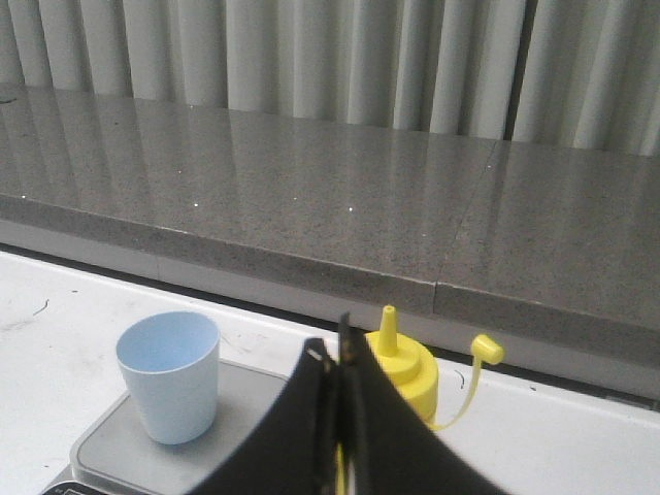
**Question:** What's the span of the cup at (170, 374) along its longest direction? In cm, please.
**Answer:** 10.2 centimetres

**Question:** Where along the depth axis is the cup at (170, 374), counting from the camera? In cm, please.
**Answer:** 35.5 centimetres

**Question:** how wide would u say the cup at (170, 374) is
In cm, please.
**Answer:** 6.8 centimetres

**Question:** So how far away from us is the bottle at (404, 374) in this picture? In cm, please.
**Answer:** 28.2 centimetres

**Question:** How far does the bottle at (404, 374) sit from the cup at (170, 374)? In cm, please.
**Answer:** 16.9 centimetres

